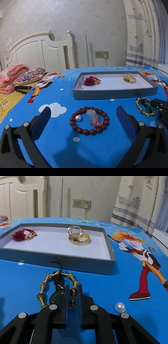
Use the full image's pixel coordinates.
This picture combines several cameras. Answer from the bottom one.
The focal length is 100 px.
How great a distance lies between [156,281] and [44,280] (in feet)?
0.76

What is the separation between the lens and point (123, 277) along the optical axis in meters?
0.17

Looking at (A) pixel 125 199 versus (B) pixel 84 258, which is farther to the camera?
(A) pixel 125 199

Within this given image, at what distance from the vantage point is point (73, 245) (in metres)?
0.24

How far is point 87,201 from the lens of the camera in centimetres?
82.2

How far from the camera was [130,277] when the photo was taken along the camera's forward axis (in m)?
0.18

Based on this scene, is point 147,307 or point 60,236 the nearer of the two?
point 147,307

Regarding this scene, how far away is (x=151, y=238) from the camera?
0.41m

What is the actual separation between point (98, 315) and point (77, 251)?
171 mm

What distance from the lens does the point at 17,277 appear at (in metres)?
0.14

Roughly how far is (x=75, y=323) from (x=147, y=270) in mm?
203

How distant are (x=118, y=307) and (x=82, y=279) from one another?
0.240ft

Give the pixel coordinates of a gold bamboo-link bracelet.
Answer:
(42, 288)

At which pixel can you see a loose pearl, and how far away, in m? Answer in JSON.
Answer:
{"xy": [119, 307], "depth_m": 0.115}

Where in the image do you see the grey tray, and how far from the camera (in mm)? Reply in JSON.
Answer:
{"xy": [50, 259], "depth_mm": 159}

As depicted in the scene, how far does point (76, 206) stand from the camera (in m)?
0.85

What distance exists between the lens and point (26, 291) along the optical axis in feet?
0.40

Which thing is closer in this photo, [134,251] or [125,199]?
[134,251]

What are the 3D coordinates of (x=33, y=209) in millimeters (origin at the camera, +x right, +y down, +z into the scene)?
(-494, -520, 799)

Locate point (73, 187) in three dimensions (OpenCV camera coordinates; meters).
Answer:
(-0.075, -0.682, 0.738)
